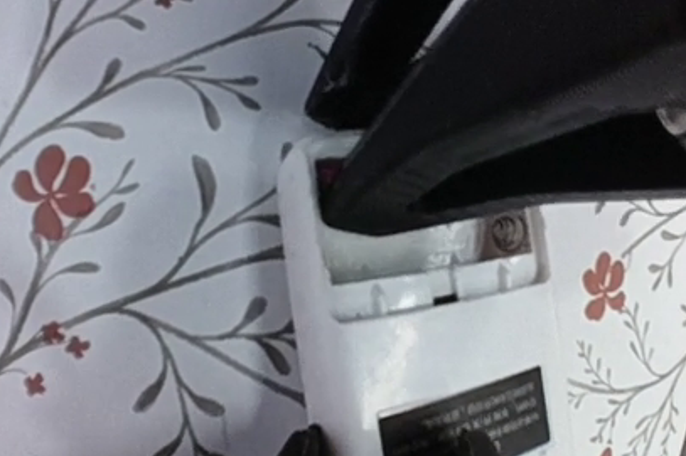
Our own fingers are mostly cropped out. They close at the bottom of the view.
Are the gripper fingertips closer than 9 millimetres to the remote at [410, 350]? No
